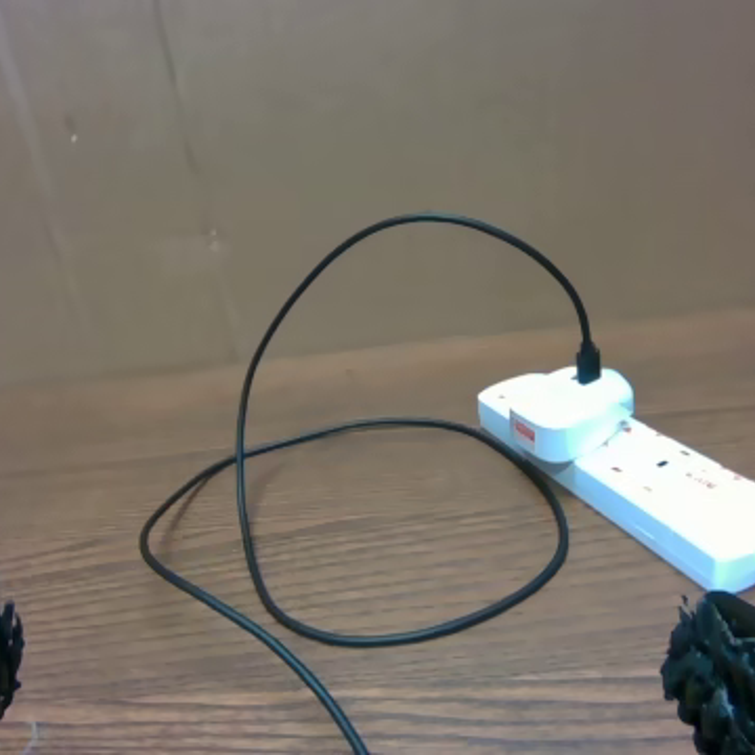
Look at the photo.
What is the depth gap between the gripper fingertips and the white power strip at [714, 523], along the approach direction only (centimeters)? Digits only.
19
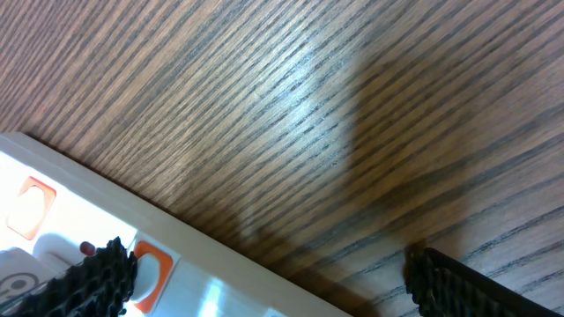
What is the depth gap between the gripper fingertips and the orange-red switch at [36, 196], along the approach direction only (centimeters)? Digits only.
2
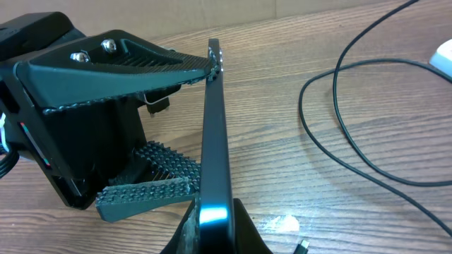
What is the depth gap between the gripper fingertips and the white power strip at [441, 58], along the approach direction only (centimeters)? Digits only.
27
